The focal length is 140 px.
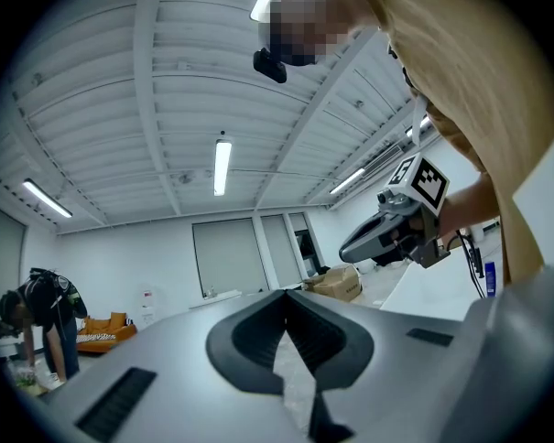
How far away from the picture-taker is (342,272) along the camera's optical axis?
8.344 ft

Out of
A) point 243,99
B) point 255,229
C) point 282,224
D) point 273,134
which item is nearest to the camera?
point 243,99

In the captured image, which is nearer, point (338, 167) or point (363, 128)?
point (363, 128)

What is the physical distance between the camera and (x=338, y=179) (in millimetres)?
3317

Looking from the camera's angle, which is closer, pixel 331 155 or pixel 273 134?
pixel 273 134

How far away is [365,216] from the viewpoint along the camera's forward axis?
4.121 m

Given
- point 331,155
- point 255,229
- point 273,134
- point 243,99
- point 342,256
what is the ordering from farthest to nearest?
point 255,229, point 331,155, point 273,134, point 243,99, point 342,256

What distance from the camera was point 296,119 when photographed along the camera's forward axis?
1733mm

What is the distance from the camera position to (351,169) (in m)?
3.395

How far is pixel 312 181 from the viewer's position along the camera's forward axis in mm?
3537

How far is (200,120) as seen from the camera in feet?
4.433

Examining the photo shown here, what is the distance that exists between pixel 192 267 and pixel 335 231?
4562mm

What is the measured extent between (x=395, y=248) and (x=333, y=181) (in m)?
3.780

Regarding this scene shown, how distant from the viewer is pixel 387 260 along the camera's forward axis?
0.151 metres

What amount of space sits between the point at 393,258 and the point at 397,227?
0.043 m

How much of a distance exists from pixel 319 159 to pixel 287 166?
718mm

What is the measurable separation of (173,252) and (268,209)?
2742 millimetres

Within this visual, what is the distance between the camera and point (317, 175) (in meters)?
3.317

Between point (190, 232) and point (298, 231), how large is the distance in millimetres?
3120

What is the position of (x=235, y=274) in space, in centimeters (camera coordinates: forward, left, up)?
(313.0, 99.3, -126.0)

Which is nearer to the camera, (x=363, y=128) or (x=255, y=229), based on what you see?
(x=363, y=128)

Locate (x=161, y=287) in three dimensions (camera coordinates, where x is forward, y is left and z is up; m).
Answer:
(2.272, 2.442, -1.384)

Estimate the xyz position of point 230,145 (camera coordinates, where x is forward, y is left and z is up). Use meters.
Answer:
(1.509, 0.565, 0.909)
